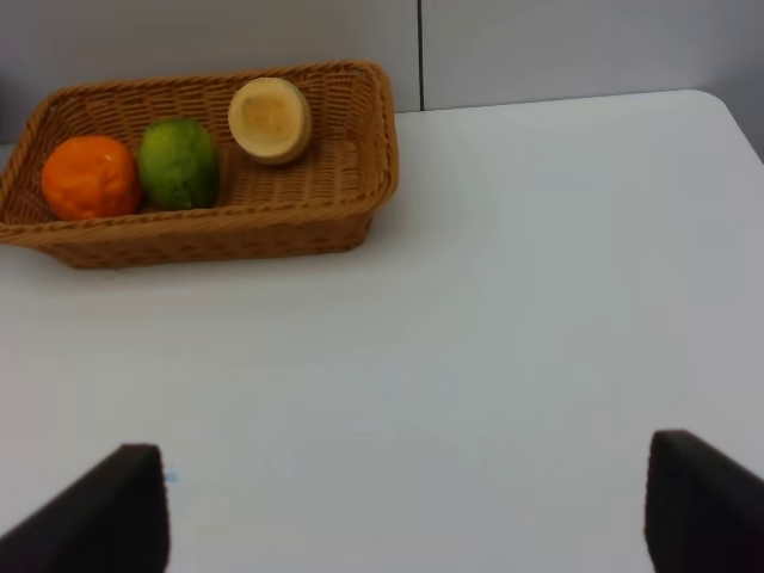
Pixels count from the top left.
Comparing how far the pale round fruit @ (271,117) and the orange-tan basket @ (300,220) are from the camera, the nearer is the orange-tan basket.
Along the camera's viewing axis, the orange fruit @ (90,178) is 0.52 m out.
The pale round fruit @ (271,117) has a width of 0.07 m.
